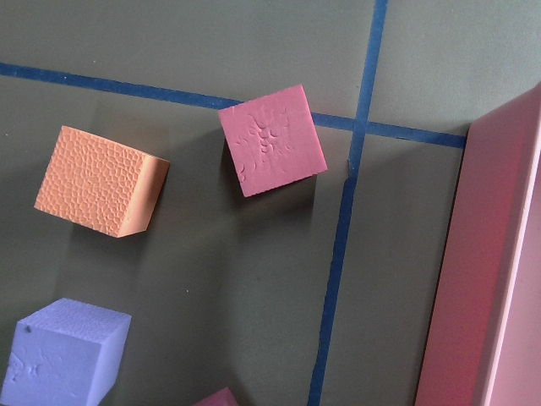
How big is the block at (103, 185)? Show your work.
True span ~ 7.8 cm
Endpoints: (48, 166), (154, 203)
Span in the image = sqrt((154 - 48)**2 + (203 - 166)**2) = 112 px
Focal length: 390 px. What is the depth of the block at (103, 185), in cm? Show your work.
Distance = focal length * true span / span in the image = 390 * 7.8 / 112 = 27.2 cm
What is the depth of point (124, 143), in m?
0.322
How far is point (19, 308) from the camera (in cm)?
32.6
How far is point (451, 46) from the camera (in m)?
0.319
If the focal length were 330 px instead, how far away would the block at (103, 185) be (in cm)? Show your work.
Distance = focal length * true span / span in the image = 330 * 7.8 / 112 = 23.0 cm
